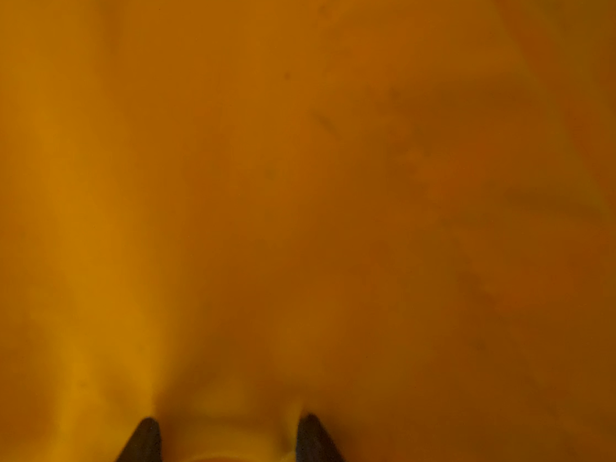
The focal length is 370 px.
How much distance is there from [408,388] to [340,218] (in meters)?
0.041

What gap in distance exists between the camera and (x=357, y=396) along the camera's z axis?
0.313 ft

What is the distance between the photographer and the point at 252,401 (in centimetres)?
9.5

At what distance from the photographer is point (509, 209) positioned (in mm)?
94

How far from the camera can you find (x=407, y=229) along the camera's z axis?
0.304 feet

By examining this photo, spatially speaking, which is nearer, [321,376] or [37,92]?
[37,92]

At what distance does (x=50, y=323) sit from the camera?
0.086 metres

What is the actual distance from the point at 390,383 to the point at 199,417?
0.048 metres

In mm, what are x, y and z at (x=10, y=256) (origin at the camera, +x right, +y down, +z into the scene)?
(-74, 6, 78)

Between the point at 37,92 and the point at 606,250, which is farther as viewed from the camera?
the point at 606,250

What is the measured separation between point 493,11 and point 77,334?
11.8 centimetres

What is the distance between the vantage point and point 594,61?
88 mm

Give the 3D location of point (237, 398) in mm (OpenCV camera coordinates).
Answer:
(-19, 40, 94)

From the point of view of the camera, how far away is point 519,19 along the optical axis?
3.37 inches

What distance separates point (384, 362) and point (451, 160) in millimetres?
46

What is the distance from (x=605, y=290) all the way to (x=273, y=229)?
7.4 centimetres

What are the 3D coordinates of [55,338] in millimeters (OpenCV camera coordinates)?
(-67, 27, 87)

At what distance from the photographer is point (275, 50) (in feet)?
0.265

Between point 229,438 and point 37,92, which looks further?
point 229,438

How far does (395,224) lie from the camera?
92 mm
